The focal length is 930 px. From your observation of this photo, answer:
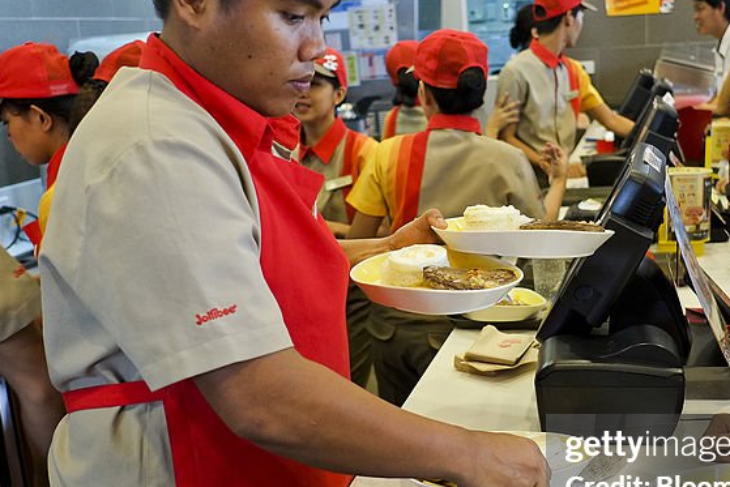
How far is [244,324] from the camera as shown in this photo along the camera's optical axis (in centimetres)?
114

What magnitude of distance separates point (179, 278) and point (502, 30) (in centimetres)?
826

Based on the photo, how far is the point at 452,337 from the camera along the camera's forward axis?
242 centimetres

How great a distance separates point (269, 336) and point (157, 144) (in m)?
0.27

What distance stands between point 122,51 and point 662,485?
2042mm

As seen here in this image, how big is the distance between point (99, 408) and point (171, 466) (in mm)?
127

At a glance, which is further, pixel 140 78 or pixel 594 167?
pixel 594 167

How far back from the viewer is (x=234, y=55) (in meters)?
1.33

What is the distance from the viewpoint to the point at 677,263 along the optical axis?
2615 mm

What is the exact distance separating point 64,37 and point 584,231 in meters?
3.81

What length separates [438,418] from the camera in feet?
6.04

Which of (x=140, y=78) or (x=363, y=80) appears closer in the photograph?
(x=140, y=78)

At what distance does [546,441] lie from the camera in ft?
5.17

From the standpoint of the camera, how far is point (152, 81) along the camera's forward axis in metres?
1.27

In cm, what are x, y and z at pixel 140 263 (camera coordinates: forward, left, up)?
(113, 27, -2)

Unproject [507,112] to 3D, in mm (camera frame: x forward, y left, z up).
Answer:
(5391, -825, 748)

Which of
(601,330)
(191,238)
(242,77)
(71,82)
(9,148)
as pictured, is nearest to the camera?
(191,238)

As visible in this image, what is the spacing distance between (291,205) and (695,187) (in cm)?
202

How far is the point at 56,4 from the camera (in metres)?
4.73

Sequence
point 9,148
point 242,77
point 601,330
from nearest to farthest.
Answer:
1. point 242,77
2. point 601,330
3. point 9,148

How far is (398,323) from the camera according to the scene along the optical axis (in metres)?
3.09

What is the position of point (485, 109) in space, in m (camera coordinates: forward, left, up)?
(7.33, -0.95, 1.05)

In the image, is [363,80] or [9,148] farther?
[363,80]
